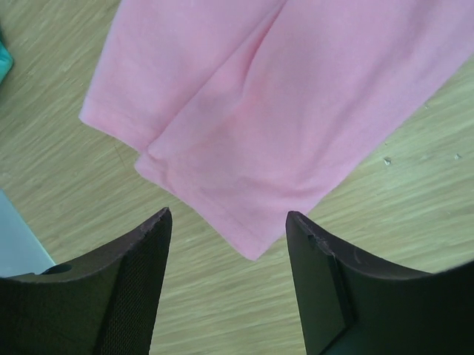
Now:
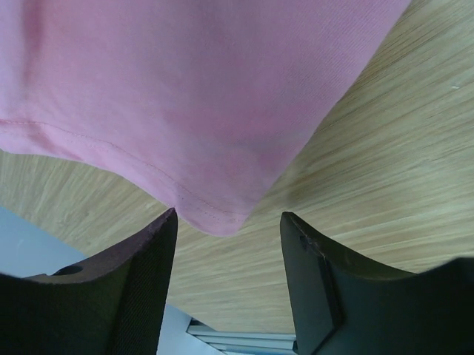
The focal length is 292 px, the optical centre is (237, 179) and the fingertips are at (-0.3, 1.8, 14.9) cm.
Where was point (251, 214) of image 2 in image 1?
[268, 249]
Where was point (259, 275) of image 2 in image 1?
[246, 315]
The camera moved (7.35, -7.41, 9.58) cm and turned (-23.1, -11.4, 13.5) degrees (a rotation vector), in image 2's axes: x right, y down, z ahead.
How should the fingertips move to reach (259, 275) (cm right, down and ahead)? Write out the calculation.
Same point in image 1: (246, 315)
Lens distortion: small
Without the rotation = (246, 315) rotated by (23.1, 11.4, -13.5) degrees = (319, 179)
Disparity in y = 179 - 275 = -96 px
Pixels from centre = 179 - 179 = 0 px
Depth = (focal length * move down - pixels from centre * move ahead) / disparity = (292 * (-7.41) - 0 * 9.58) / (-96) = (-2163.72 - 0) / (-96) = -2163.72 / (-96) = 22.5 cm
Right of the camera = (x - centre x) * depth / focal length = (259 - 237) * 22.5 / 292 = 1.7 cm
Down from the camera = (y - centre y) * depth / focal length = (275 - 179) * 22.5 / 292 = 7.4 cm
Offset = (right, down, depth) - fingertips = (1.7, 7.4, 22.5) - (-0.3, 1.8, 14.9) = (2.0, 5.6, 7.6) cm
Would the fingertips close on that exact spot? no
